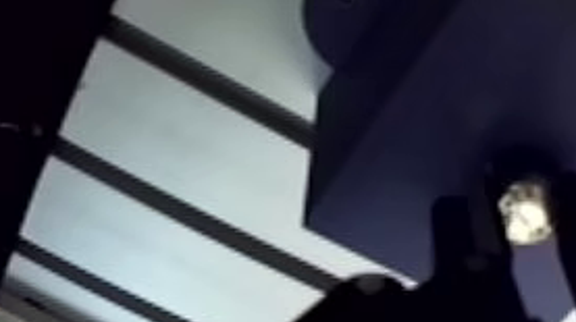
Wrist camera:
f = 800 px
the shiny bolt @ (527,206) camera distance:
168 millimetres
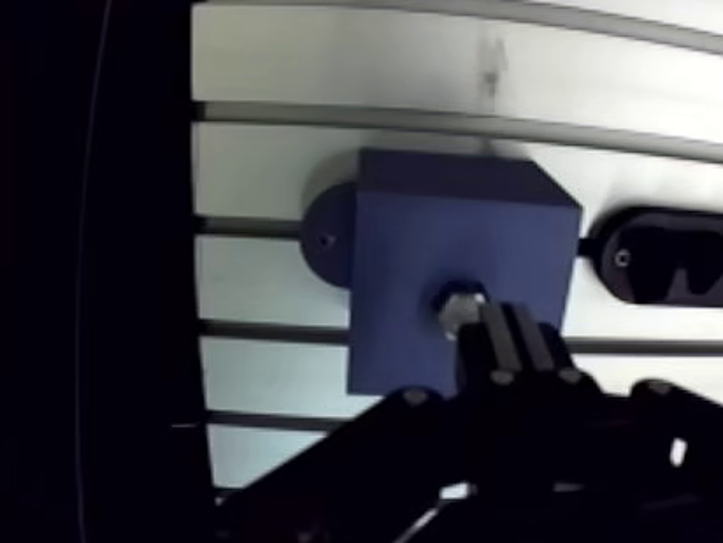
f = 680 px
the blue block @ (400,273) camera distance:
221 millimetres
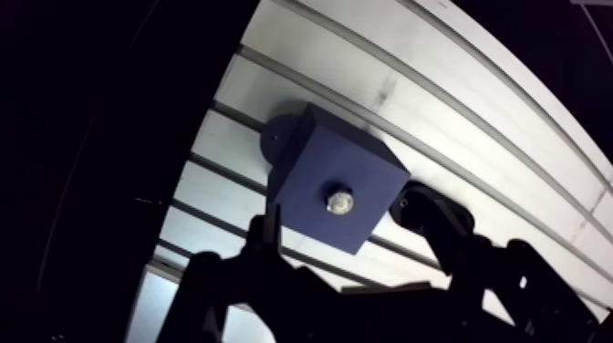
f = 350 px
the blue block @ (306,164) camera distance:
224 millimetres
